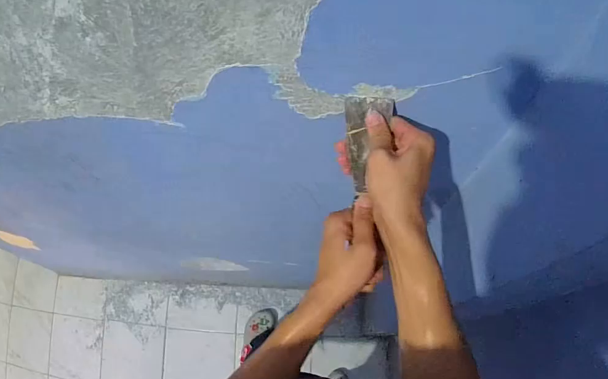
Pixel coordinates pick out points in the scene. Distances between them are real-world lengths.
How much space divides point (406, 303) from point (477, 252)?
0.19 m

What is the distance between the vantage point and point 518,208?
395 mm

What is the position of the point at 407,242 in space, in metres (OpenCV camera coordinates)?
(0.100, 0.050, 0.352)

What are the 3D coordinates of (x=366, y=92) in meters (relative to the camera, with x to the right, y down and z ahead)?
(0.064, -0.100, 0.375)

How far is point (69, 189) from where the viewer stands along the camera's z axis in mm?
610

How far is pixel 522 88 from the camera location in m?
0.34

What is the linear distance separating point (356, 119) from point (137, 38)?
0.762ft

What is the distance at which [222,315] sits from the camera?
1465mm

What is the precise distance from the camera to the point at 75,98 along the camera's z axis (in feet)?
1.22

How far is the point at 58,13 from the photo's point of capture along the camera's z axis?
25.8cm

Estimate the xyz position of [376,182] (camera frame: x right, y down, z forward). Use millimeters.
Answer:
(68, -7, 355)

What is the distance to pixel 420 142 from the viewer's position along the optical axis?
364mm

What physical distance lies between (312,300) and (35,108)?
411mm

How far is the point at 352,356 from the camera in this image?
4.447ft

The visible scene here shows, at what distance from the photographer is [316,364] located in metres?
1.36

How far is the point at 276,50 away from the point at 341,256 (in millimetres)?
209

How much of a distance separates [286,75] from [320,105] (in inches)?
2.31
